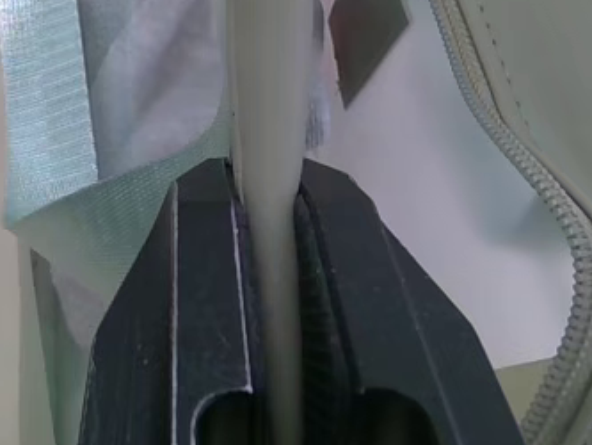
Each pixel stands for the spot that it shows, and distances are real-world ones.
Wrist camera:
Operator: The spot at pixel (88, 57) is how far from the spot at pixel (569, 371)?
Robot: approximately 11.2 cm
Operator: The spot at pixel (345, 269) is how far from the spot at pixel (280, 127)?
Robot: approximately 1.8 cm
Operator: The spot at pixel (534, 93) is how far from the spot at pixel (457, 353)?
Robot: approximately 5.5 cm
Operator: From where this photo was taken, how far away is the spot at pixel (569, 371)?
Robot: approximately 8.6 cm
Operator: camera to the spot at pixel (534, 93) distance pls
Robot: approximately 10.7 cm
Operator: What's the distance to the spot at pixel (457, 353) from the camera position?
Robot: approximately 6.6 cm
